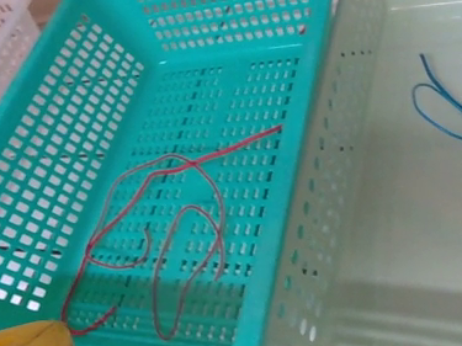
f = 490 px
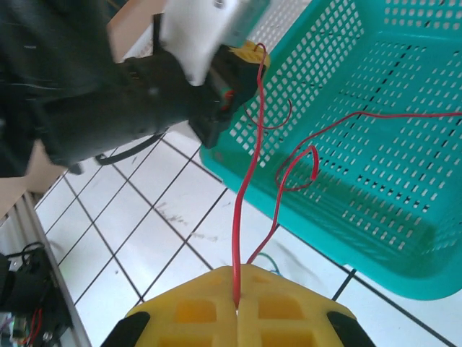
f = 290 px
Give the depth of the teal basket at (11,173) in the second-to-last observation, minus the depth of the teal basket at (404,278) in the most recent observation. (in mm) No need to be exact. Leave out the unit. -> 207
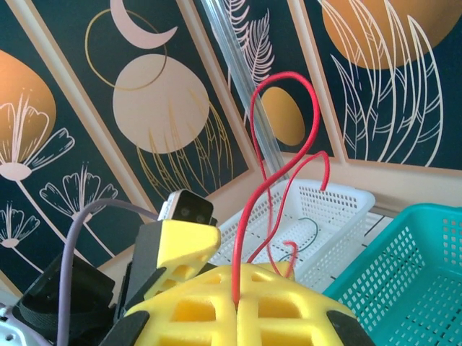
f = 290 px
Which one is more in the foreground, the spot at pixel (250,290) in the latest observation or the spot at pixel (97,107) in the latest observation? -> spot at pixel (250,290) in the latest observation
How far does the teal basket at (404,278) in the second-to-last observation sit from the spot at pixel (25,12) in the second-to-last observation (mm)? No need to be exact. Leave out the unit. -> 253
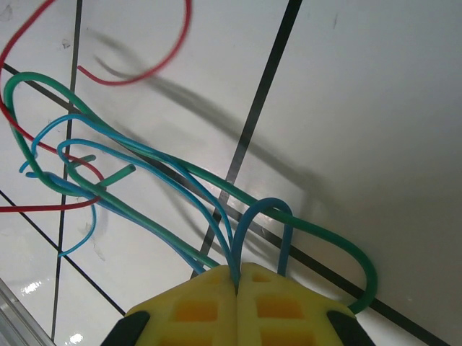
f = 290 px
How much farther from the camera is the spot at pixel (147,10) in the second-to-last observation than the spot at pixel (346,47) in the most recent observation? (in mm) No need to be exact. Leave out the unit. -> 616
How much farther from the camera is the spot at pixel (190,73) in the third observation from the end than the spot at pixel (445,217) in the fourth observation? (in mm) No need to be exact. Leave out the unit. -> 135
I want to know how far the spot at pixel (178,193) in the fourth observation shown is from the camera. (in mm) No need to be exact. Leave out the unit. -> 122
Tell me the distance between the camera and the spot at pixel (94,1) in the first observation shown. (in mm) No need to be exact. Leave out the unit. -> 465
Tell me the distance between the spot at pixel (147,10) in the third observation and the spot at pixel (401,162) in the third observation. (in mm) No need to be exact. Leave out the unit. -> 679
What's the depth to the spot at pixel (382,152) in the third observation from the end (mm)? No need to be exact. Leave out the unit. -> 332
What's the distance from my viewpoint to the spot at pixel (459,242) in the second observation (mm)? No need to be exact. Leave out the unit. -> 182
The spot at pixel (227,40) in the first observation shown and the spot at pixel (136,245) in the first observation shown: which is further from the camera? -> spot at pixel (227,40) in the first observation shown
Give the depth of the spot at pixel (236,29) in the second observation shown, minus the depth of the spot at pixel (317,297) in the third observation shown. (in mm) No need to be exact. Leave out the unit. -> 116
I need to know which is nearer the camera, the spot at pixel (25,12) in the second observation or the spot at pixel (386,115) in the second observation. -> spot at pixel (25,12) in the second observation
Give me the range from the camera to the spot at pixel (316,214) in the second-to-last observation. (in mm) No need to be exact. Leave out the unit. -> 691
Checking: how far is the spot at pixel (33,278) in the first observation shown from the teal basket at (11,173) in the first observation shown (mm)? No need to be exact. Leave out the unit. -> 83
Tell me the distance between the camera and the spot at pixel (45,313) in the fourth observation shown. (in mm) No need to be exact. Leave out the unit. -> 225
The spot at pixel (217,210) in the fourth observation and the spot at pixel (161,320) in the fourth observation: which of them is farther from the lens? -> spot at pixel (217,210) in the fourth observation
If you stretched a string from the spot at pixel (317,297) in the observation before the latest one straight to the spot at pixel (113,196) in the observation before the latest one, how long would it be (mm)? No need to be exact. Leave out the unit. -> 719
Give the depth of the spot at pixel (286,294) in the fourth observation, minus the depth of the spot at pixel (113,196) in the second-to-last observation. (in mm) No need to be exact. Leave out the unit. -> -643
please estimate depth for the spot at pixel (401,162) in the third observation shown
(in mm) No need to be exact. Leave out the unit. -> 566
